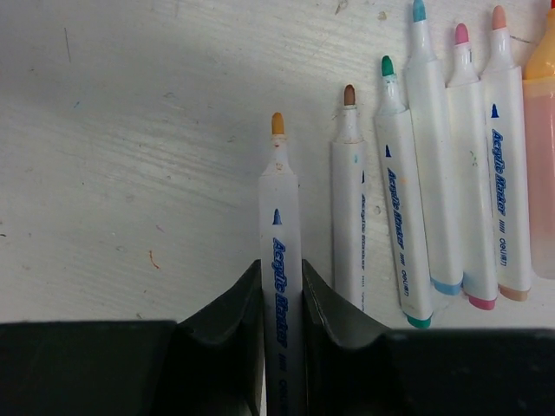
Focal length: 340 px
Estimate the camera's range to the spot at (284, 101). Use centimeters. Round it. It's 13 cm away.
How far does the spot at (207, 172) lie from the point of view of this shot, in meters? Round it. That's 0.14 m.
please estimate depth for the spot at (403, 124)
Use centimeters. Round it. 12 cm.
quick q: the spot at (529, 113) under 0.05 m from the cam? no
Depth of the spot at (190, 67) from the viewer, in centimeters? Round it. Close to 13 cm.
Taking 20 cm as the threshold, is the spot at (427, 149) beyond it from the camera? no
